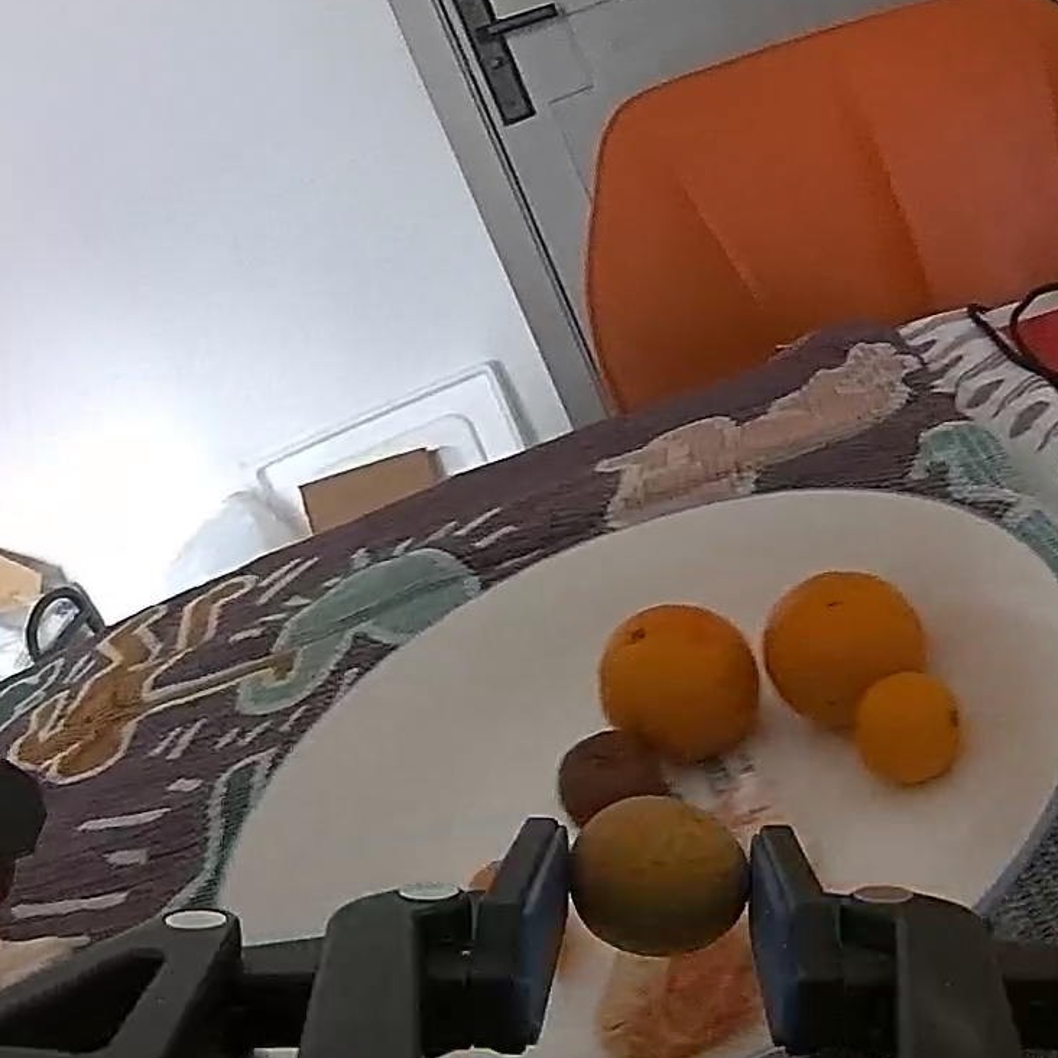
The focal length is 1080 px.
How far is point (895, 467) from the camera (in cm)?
37.2
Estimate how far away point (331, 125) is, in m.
1.554
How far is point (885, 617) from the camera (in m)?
0.247
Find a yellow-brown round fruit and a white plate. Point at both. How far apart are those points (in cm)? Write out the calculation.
Yellow-brown round fruit: at (655, 869), depth: about 12.1 cm
White plate: at (422, 771), depth: about 28.6 cm
Offset across the image: about 6.7 cm
Depth offset = 28.6 - 12.1 = 16.5 cm
Straight-line distance = sqrt(offset across the image^2 + depth offset^2) = sqrt(6.7^2 + 16.5^2) = 17.8 cm
